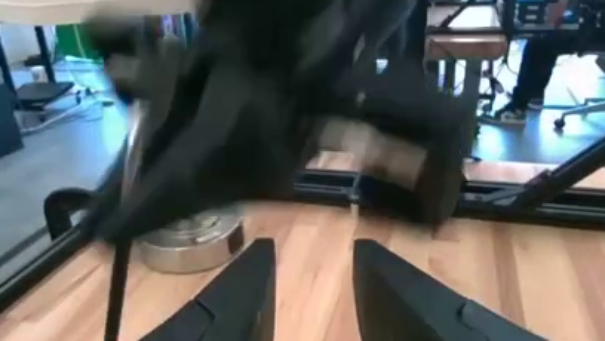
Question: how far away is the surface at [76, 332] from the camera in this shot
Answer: From the viewpoint of this photo, the surface at [76, 332] is 441 mm away.

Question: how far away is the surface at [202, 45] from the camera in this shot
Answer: From the viewpoint of this photo, the surface at [202, 45] is 199 mm away.

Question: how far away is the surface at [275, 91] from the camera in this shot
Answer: From the viewpoint of this photo, the surface at [275, 91] is 185 mm away.

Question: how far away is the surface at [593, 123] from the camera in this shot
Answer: From the viewpoint of this photo, the surface at [593, 123] is 3085 mm away.

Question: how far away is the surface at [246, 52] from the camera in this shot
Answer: From the viewpoint of this photo, the surface at [246, 52] is 190 mm away.

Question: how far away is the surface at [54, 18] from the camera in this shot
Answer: From the viewpoint of this photo, the surface at [54, 18] is 349 mm away.

